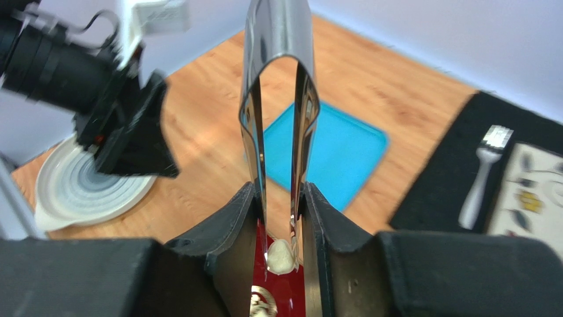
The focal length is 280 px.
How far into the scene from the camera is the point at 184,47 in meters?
0.648

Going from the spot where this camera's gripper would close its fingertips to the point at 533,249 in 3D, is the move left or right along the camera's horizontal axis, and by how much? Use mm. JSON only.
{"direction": "right", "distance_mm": 30}

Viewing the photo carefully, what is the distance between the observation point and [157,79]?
8.92 inches

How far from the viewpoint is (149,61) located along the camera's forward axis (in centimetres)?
60.4

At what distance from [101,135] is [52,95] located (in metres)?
0.048

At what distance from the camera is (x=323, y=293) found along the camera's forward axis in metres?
0.064

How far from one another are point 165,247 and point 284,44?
64 mm

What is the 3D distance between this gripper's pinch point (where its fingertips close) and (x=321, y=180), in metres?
0.303

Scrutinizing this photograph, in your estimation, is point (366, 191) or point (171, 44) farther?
point (171, 44)

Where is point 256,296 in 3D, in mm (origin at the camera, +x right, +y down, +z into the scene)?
(-27, 174, 355)

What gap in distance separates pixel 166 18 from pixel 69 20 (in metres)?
0.360

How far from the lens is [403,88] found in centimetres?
55.8

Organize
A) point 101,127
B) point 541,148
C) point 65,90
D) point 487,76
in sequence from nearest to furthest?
point 65,90 → point 101,127 → point 541,148 → point 487,76

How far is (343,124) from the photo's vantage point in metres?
0.506

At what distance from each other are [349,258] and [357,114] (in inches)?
20.01

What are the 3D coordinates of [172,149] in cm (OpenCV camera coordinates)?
(-18.3, -1.5, 49.2)

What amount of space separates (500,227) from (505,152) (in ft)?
0.477

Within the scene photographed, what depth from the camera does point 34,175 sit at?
467mm

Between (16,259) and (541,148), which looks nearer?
(16,259)

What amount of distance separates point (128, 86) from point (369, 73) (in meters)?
0.483

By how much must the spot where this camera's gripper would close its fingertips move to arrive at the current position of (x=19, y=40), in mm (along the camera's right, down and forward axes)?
(-180, -99, 47)

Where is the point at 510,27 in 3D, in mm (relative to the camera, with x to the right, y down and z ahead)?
(402, -223, 485)

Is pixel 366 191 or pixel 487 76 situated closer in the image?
pixel 366 191

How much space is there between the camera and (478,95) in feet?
1.721

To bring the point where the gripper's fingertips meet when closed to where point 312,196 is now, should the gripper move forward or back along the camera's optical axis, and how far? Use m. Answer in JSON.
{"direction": "back", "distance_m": 0.032}

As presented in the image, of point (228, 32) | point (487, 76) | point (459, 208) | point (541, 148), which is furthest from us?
point (228, 32)

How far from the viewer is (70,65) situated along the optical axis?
21.7 cm
